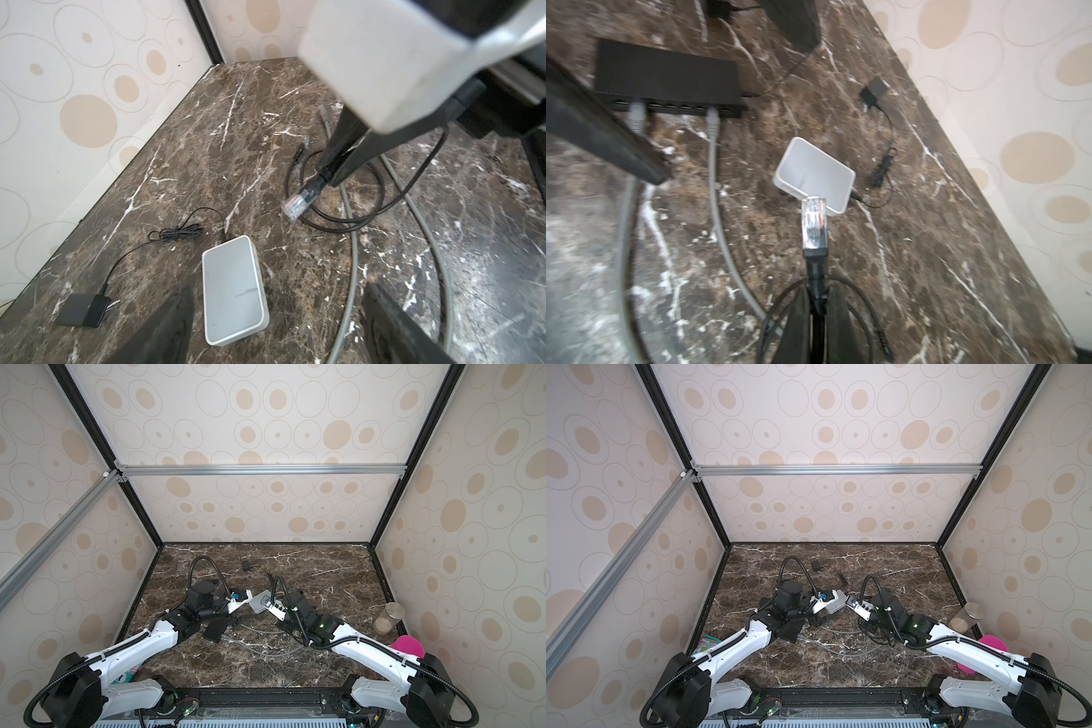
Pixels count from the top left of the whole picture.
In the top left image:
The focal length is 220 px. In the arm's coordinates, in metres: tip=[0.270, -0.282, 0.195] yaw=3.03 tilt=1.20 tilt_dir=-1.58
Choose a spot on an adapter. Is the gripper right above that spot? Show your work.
Adapter: pixel (81, 310)
Where the gripper would land: (324, 344)
Offset right in the picture ~ -0.313 m
Offset up in the picture ~ 0.042 m
Picture right, in the arm's axes = (cos(yaw), sin(yaw)) = (cos(3.03), sin(3.03)) = (-0.994, 0.111)
Picture up, in the arm's axes = (-sin(yaw), cos(yaw)) = (-0.111, -0.994)
Move = offset right * picture right + offset up * picture up = -0.313 * (-0.994, 0.111) + 0.042 * (-0.111, -0.994) = (0.306, -0.076) m
Goal = tip + move = (0.270, -0.282) + (0.306, -0.076) = (0.576, -0.358) m
Length of the move = sqrt(0.306**2 + (-0.076)**2) = 0.315 m
Lined up (within 0.02 m)? 0.315 >= 0.02, so no
